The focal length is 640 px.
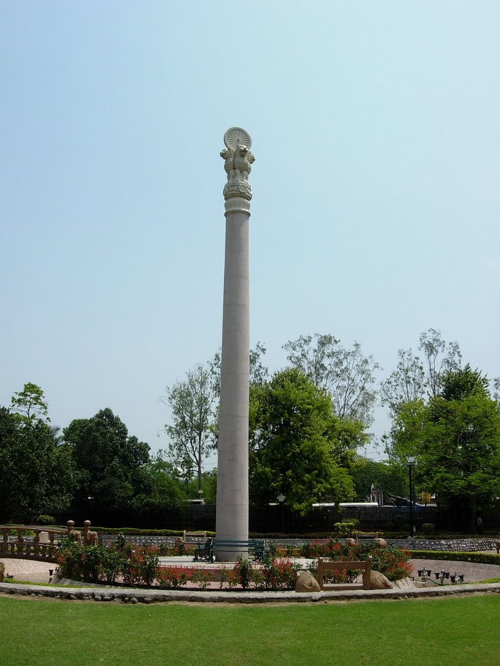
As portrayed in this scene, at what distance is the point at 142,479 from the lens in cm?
5197

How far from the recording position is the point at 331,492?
1726 inches

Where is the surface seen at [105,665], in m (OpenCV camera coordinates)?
(-2.04, 4.72, 9.08)

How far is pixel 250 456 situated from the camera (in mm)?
43281

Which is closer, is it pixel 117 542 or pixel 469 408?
pixel 117 542

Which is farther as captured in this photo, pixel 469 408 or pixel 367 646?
pixel 469 408

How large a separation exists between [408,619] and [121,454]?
4344 cm

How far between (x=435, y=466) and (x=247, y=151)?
28936 millimetres

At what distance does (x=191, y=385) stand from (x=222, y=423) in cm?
3748

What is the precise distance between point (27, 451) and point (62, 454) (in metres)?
2.70

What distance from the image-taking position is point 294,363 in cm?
5797

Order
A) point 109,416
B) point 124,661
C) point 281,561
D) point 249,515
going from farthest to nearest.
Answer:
point 109,416 > point 249,515 > point 281,561 > point 124,661

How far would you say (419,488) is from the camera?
46312mm

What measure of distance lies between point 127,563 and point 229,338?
10.5m

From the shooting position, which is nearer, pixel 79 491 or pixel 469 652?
pixel 469 652

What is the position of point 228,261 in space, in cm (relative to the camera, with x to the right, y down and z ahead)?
(-87, -283, 2545)

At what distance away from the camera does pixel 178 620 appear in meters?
12.1

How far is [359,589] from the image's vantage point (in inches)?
632

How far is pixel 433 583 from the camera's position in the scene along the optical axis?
66.7 feet

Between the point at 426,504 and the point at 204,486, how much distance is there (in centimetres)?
2886

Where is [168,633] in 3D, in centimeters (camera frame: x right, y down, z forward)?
(-139, 516, 1097)

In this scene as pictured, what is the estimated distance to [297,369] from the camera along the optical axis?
49281 millimetres

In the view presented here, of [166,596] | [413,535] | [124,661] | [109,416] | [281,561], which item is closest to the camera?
[124,661]
